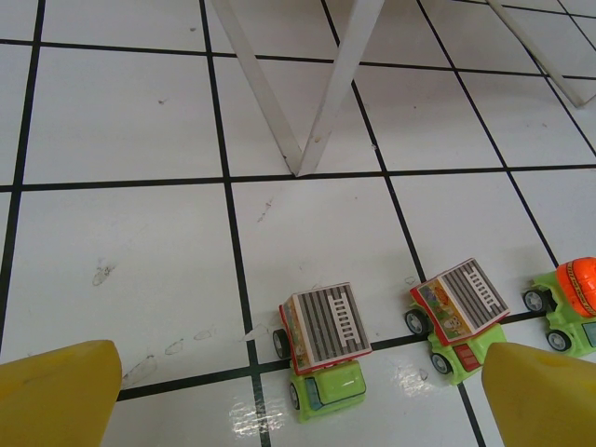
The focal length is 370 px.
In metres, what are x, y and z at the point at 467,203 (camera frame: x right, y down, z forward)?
(0.112, -0.014, 0.239)

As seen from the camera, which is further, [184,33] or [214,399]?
[184,33]

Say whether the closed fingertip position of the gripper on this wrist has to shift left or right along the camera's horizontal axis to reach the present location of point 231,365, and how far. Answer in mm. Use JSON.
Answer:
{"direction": "left", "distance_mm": 30}

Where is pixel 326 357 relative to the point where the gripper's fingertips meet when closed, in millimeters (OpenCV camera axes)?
(10, 15, 43)

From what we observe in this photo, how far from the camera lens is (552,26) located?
38.3 cm

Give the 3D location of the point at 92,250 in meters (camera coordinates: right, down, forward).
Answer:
(-0.094, 0.011, 0.170)

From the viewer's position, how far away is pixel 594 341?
0.612 ft

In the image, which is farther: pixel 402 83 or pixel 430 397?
pixel 402 83

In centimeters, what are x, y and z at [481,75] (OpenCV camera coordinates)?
(15.8, -12.7, 31.0)

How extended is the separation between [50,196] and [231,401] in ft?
0.42

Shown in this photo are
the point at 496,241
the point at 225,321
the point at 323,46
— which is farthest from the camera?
the point at 323,46

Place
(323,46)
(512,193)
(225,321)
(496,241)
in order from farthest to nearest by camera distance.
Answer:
(323,46) > (512,193) > (496,241) > (225,321)

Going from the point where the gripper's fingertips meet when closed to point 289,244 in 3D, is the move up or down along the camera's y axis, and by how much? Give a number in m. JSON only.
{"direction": "up", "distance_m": 0.024}

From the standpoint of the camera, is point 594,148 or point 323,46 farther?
point 594,148

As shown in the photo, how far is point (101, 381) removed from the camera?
86mm

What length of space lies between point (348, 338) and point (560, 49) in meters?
0.40

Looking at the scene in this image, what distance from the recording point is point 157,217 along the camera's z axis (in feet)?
0.60

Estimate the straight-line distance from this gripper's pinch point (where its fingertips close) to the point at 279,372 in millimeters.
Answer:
78

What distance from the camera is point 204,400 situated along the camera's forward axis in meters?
0.15

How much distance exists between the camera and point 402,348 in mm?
184

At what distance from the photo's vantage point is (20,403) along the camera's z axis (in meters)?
0.06

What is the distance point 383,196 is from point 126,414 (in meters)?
0.17

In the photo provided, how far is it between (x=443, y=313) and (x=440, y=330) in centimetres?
1.1

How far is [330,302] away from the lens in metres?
0.15

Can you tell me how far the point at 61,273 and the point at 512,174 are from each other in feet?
0.93

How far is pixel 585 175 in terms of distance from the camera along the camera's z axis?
0.925 feet

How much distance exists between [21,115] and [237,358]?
16.8cm
